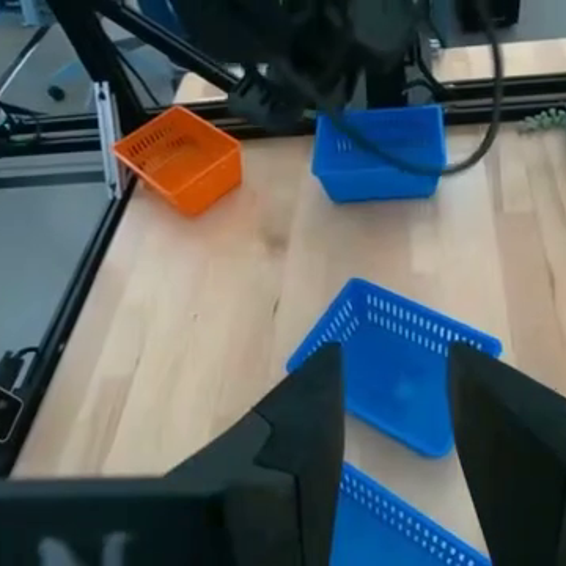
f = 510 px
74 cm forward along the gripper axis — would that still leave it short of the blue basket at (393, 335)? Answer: no
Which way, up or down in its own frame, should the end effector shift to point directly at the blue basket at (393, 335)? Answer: down
